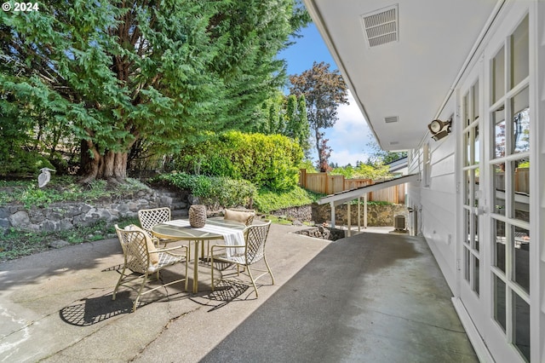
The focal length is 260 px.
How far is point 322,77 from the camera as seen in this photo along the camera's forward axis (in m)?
24.4

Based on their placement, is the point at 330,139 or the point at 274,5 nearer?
the point at 274,5

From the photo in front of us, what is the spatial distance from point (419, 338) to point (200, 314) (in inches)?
77.8

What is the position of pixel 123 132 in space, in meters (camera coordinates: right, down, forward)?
(-3.18, -1.05, 5.55)

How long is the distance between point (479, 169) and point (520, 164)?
80 centimetres

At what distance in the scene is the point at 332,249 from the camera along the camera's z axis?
16.8ft

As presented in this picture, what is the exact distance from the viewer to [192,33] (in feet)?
17.9

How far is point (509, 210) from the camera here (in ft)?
5.25

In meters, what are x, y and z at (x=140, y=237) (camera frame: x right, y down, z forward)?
(-1.33, 0.57, 2.63)

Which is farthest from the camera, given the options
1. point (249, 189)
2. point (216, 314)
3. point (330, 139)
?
point (330, 139)

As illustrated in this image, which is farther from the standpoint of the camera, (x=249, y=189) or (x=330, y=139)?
(x=330, y=139)

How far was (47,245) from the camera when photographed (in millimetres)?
4492

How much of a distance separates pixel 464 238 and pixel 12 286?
16.6ft

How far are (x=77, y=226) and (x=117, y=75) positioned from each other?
11.2ft

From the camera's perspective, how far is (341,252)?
4898 millimetres

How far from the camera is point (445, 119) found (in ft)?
13.0

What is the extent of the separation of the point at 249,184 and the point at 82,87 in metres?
5.54

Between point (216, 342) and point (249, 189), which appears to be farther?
point (249, 189)

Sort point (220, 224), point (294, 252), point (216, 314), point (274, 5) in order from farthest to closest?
point (274, 5)
point (294, 252)
point (220, 224)
point (216, 314)

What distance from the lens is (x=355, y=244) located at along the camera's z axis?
557 cm

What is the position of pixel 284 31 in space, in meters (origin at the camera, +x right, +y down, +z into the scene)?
(0.36, -4.39, 7.62)

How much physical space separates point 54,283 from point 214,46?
5.35 m

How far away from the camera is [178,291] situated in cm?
306
